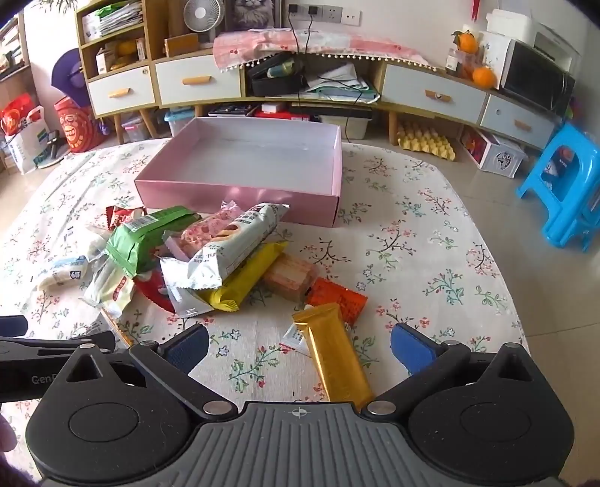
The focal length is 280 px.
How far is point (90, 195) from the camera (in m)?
0.347
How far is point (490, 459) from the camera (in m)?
0.033
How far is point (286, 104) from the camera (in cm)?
102.0
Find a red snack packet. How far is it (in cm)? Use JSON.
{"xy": [326, 291], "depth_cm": 25.1}
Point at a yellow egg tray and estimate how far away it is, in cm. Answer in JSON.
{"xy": [415, 137], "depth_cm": 112.7}
